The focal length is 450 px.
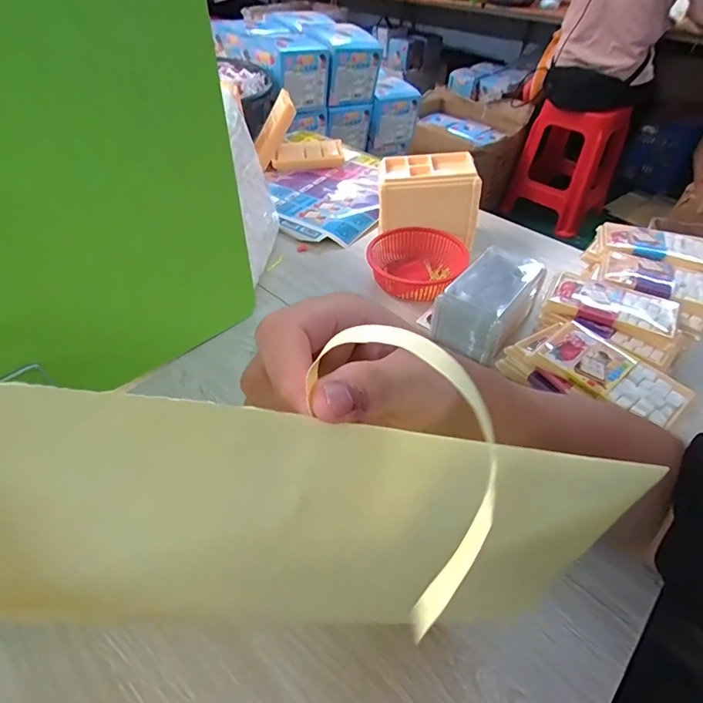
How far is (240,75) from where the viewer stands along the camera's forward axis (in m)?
0.96

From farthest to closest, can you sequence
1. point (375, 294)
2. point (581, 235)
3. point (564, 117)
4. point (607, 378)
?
point (581, 235), point (564, 117), point (375, 294), point (607, 378)

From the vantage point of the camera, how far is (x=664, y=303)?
1.639ft

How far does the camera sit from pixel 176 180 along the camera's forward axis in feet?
1.69

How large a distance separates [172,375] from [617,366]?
1.533 ft

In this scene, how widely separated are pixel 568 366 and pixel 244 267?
0.38 metres

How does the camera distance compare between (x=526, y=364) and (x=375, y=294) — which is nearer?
(x=526, y=364)

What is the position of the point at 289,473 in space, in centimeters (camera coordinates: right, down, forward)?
(-2.2, 4.3, 15.7)

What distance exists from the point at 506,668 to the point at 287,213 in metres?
0.68

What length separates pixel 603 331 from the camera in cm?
48.3

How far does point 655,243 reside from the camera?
1.898ft

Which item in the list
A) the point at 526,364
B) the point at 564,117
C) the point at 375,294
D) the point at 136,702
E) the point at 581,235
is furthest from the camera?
the point at 581,235

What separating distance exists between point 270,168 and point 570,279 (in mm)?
603

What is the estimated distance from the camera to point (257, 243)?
590mm

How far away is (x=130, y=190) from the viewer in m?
0.54

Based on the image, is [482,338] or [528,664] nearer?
[528,664]

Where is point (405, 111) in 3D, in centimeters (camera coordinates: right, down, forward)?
(16.3, -72.0, 133.5)

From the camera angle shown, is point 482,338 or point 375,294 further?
point 375,294

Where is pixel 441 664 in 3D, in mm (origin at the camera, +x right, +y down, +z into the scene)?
(65, 226, 321)

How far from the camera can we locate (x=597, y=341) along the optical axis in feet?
1.46

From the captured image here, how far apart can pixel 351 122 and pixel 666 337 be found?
3.582 ft

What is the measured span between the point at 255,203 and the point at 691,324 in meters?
0.54

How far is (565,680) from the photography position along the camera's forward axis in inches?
12.34
